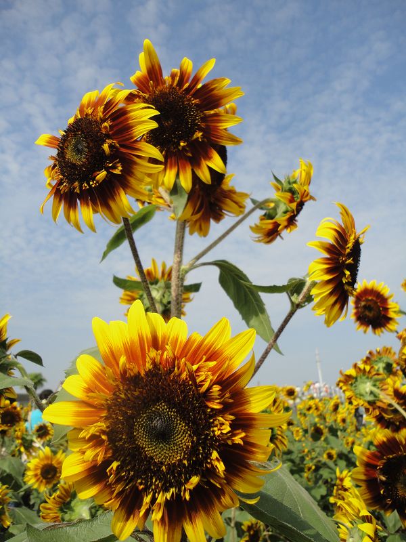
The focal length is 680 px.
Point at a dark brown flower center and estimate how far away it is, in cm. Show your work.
Pixel: (159, 431)
Edges: (151, 369), (166, 490)
Apparent size = sqrt((166 - 151)^2 + (490 - 369)^2) = 122 px
True size ≈ 8.5 cm
Depth = focal length * true size / apparent size = 680 * 8.5 / 122 = 47.4 cm
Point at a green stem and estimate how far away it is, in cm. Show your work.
Pixel: (283, 324)
Edges: (251, 379), (312, 280)
Apparent size = sqrt((312 - 251)^2 + (379 - 280)^2) = 116 px
True size ≈ 10.9 cm
Depth = focal length * true size / apparent size = 680 * 10.9 / 116 = 63.9 cm
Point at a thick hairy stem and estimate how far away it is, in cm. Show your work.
Pixel: (139, 263)
Edges: (123, 217), (154, 311)
Apparent size = sqrt((154 - 123)^2 + (311 - 217)^2) = 99 px
True size ≈ 8.7 cm
Depth = focal length * true size / apparent size = 680 * 8.7 / 99 = 59.8 cm
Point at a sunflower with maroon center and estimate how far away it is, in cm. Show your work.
Pixel: (186, 118)
Edges: (147, 39), (206, 183)
Apparent size = sqrt((206 - 147)^2 + (183 - 39)^2) = 156 px
True size ≈ 14.5 cm
Depth = focal length * true size / apparent size = 680 * 14.5 / 156 = 63.2 cm
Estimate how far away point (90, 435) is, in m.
0.475
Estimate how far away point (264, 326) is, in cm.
67.2
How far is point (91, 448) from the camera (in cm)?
47.3
